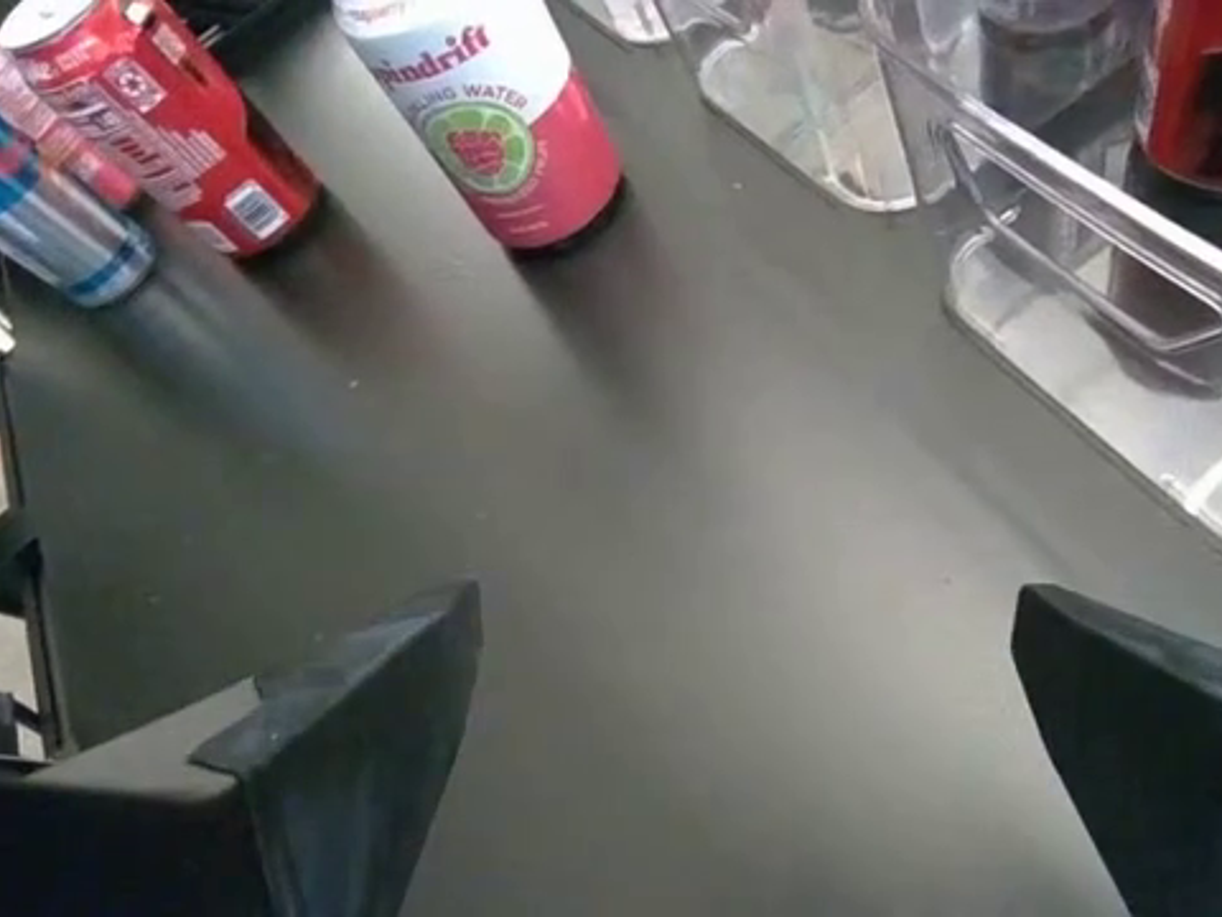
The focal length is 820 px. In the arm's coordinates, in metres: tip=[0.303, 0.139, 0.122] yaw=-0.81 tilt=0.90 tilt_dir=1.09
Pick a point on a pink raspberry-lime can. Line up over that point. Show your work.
Pink raspberry-lime can: at (469, 59)
Spot straight below the gripper: (897, 747)
Gap right in the image ≈ -0.099 m
Gap up in the image ≈ 0.212 m
Image right, in the arm's axes = (cos(yaw), sin(yaw)) = (cos(-0.81), sin(-0.81)) = (0.689, -0.724)
Image up, in the arm's axes = (-sin(yaw), cos(yaw)) = (0.724, 0.689)
Move = gap right × image right + gap up × image up = -0.099 × (0.689, -0.724) + 0.212 × (0.724, 0.689) = (0.085, 0.218) m
Goal = tip + move = (0.303, 0.139) + (0.085, 0.218) = (0.388, 0.357) m
Distance to move = √(0.085² + 0.218²) = 0.234 m
Already lined up (within 0.02 m)? 0.234 ≥ 0.02, so no
